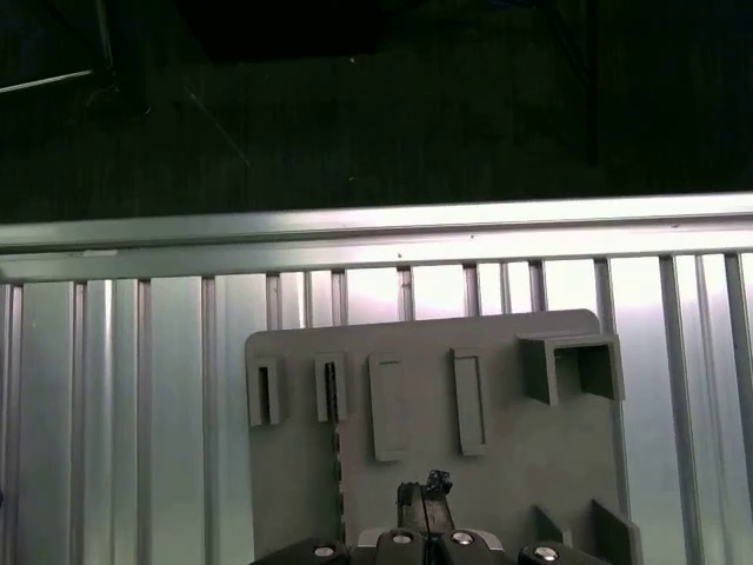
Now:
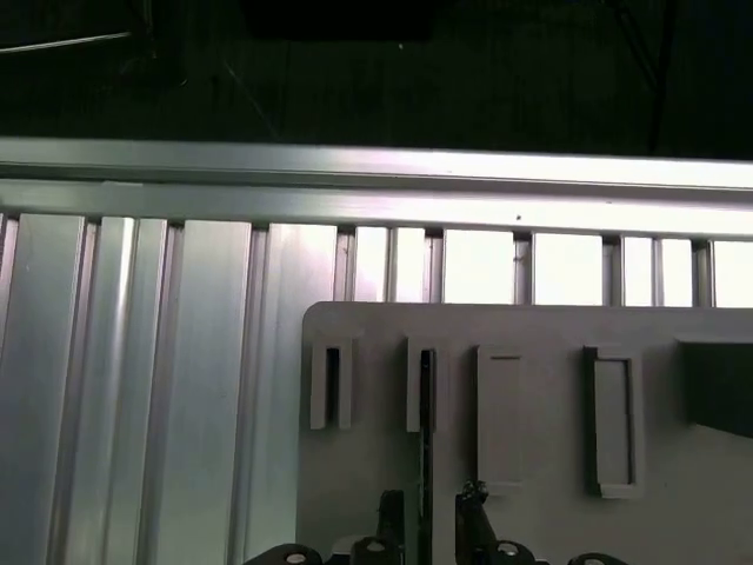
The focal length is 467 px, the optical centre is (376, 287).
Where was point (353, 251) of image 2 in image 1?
[280, 290]
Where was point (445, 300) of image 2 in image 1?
[347, 322]
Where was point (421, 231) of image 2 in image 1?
[328, 271]
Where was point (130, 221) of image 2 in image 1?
[108, 281]
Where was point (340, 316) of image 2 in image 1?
[271, 341]
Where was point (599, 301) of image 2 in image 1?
[461, 313]
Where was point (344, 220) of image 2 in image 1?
[270, 269]
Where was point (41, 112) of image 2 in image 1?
[13, 148]
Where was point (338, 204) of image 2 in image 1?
[264, 256]
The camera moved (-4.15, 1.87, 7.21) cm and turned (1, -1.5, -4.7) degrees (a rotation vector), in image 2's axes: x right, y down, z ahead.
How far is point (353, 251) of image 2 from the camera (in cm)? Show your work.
In image 1: (280, 290)
Lens distortion: small
Corrected for the turn = (280, 290) rotated by (-1, 1.5, 4.7) degrees = (292, 291)
Parallax in x = 292 - 353 = -61 px
Pixels from centre = 292 - 376 = -84 px
Depth = (focal length × move right - pixels from centre × move ahead) / parallax = (467 × (-4.15) - (-84) × 7.21) / (-61) = (-1938.05 - (-605.64)) / (-61) = -1332.41 / (-61) = 21.8 cm
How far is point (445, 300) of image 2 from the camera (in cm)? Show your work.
In image 1: (347, 322)
Lens distortion: small
Corrected for the turn = (347, 322) rotated by (-1, 1.5, 4.7) degrees = (356, 328)
Parallax in x = 356 - 445 = -89 px
Pixels from centre = 356 - 376 = -20 px
Depth = (focal length × move right - pixels from centre × move ahead) / parallax = (467 × (-4.15) - (-20) × 7.21) / (-89) = (-1938.05 - (-144.2)) / (-89) = -1793.85 / (-89) = 20.2 cm
